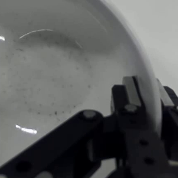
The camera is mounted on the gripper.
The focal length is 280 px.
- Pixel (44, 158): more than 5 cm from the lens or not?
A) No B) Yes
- B)
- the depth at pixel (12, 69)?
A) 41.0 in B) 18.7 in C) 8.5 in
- C)
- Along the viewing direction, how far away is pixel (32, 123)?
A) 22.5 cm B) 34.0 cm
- A)
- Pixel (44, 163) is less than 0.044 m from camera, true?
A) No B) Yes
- A)
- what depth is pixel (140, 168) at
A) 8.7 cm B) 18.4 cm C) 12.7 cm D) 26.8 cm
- A)
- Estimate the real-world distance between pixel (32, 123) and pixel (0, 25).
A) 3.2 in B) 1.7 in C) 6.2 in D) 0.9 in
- A)
